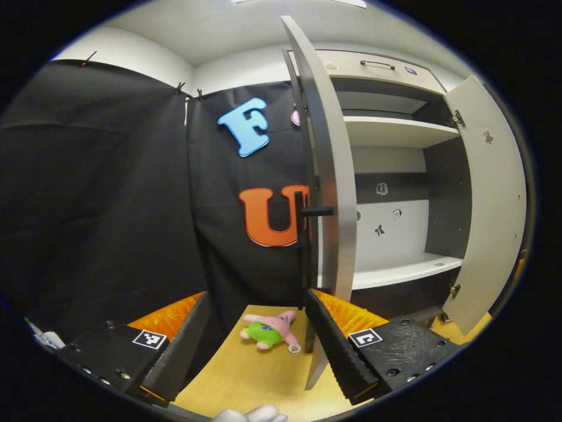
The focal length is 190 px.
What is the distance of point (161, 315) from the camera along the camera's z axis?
87 mm

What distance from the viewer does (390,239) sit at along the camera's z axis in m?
0.593

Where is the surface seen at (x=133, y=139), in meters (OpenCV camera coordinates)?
(-0.544, -0.315, 0.492)

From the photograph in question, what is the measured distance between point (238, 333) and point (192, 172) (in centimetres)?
81.5

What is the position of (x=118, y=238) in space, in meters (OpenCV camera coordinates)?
(-0.536, 0.105, 0.444)

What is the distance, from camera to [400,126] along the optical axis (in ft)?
1.079

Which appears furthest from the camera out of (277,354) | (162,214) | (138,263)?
(162,214)

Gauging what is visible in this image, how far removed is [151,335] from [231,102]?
1.017m

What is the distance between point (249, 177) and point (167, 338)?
77.7 centimetres

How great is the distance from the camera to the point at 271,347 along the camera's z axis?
0.442m

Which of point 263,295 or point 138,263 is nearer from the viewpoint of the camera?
point 138,263

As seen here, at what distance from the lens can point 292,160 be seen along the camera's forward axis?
777 millimetres

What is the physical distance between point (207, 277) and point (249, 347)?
50.7 cm

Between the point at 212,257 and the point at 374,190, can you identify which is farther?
the point at 212,257

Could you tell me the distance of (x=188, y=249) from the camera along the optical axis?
0.774 m

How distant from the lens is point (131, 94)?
423 mm

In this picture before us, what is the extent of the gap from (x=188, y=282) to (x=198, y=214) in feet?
1.231

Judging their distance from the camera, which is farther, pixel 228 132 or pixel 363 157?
pixel 228 132

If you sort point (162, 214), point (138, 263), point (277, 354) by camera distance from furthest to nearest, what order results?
point (162, 214) → point (138, 263) → point (277, 354)

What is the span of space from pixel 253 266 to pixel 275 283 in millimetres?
140

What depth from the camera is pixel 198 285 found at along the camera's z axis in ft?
2.641

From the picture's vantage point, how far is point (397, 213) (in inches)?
23.01

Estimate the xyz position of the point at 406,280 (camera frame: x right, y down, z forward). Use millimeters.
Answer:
(305, 182, 345)
